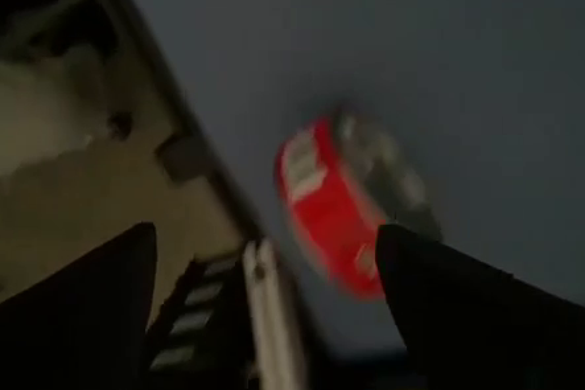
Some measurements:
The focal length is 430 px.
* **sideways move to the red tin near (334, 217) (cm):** 2.9 to the right
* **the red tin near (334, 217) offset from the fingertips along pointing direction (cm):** 5.2
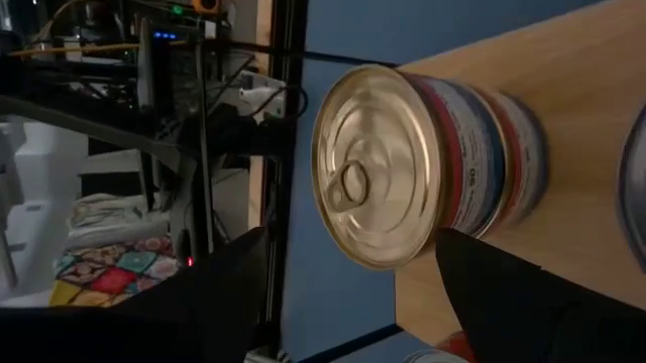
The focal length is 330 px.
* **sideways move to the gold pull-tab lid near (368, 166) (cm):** 0.9 to the right
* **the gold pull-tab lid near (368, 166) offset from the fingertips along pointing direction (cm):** 4.5
